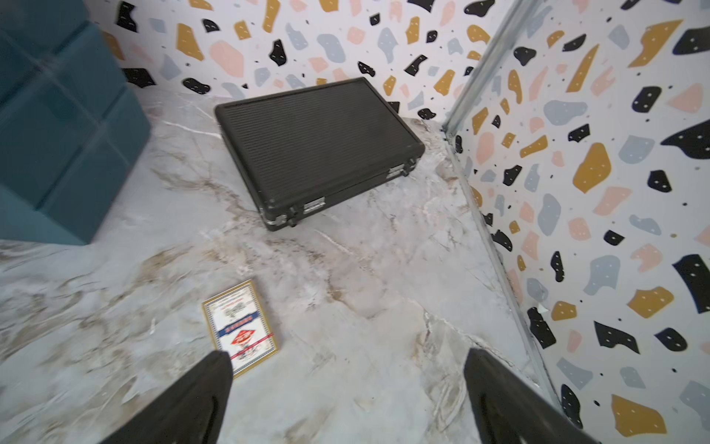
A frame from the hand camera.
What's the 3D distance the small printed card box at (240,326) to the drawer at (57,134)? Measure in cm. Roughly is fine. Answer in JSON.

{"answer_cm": 25}

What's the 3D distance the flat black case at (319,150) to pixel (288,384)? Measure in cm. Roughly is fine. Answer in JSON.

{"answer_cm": 29}

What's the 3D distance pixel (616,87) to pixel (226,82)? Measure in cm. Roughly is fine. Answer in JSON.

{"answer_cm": 62}

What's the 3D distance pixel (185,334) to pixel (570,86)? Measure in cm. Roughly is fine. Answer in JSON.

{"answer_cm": 61}

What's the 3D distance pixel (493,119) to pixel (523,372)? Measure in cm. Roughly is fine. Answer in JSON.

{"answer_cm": 43}

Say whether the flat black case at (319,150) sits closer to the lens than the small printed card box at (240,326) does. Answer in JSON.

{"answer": false}

